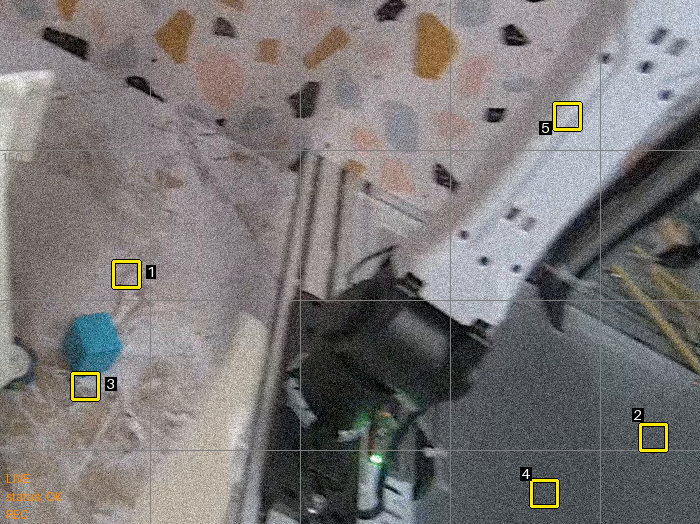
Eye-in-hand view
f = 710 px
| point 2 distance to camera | 81.2 cm |
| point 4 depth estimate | 67.2 cm |
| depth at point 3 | 46.4 cm |
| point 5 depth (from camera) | 42.3 cm |
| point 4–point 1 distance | 38.4 cm |
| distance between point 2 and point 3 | 57.1 cm |
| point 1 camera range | 54.8 cm |
